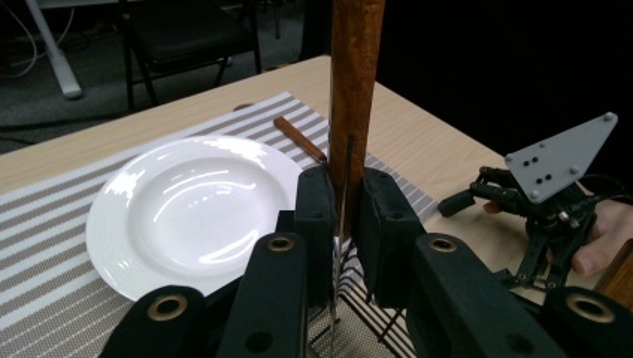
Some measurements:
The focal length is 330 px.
Compute the depth of the white plate at 185,202 in camera coordinates.
[a] 14.2 centimetres
[b] 53.0 centimetres
[c] 34.2 centimetres
[d] 22.0 centimetres

c

Depth of the spot at 308,72 from the viewer?
[a] 37.1 centimetres
[b] 58.4 centimetres
[c] 23.5 centimetres

b

How far is the white plate at 185,202 from the wooden-handled utensil at 357,73?
[a] 18.0 centimetres
[b] 30.6 centimetres

b

From where this photo was taken, how far away is the wooden-handled utensil at 357,73?
[a] 4.1 centimetres
[b] 2.1 centimetres
[c] 7.8 centimetres
[d] 1.1 centimetres

c

Need the closer of the spot at 191,275 and the spot at 442,255 to the camera.
[a] the spot at 191,275
[b] the spot at 442,255

b

Which is closer to where the photo was taken from, the spot at 444,266 or the spot at 181,94?
[a] the spot at 181,94
[b] the spot at 444,266

b

i need the depth for the spot at 97,178
[a] 57.5 centimetres
[b] 36.1 centimetres

b

